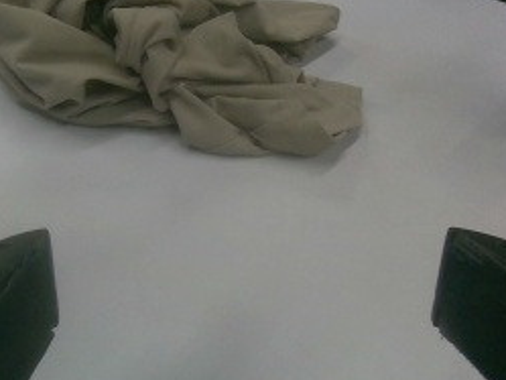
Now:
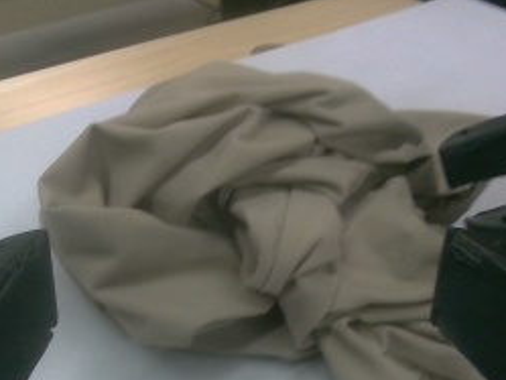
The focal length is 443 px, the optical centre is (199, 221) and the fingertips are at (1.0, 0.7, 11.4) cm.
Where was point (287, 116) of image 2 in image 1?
out of view
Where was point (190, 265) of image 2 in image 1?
[82, 55]
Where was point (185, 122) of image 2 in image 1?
out of view
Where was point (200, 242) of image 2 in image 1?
[89, 40]
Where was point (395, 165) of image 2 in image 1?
[229, 7]
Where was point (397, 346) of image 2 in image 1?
[222, 107]
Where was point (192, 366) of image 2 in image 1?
[88, 134]
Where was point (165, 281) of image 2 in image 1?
[64, 61]
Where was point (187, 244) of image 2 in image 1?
[80, 39]
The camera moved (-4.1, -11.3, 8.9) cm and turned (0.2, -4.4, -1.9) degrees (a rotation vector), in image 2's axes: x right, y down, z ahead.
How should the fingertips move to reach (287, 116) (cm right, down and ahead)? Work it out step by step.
Match in image 1: out of view, so can't triangulate
Depth: about 17.0 cm
Right of the camera = (x - centre x) * depth / focal length = (287 - 199) * 17.0 / 443 = 3.4 cm
Down from the camera = (y - centre y) * depth / focal length = (116 - 221) * 17.0 / 443 = -4.0 cm
Offset = (right, down, depth) - fingertips = (3.4, -4.0, 17.0) - (1.0, 0.7, 11.4) = (2.4, -4.7, 5.6) cm
Is that point where the fingertips would close? no
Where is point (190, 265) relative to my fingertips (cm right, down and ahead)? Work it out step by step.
Match in image 1: (82, 55)
Lens distortion: small
Without the rotation = (82, 55) rotated by (-0.2, 4.4, 1.9) degrees = (123, 56)
Disparity in y = 56 - 265 = -209 px
Pixels from centre = 56 - 221 = -165 px
Depth = (focal length * move down - pixels from centre * move ahead) / disparity = (443 * (-11.3) - (-165) * 8.9) / (-209) = (-5005.9 - (-1468.5)) / (-209) = -3537.4 / (-209) = 16.9 cm
Right of the camera = (x - centre x) * depth / focal length = (190 - 199) * 16.9 / 443 = -0.3 cm
Down from the camera = (y - centre y) * depth / focal length = (265 - 221) * 16.9 / 443 = 1.7 cm
Offset = (right, down, depth) - fingertips = (-0.3, 1.7, 16.9) - (1.0, 0.7, 11.4) = (-1.3, 1.0, 5.5) cm
Is that point where the fingertips would close? no
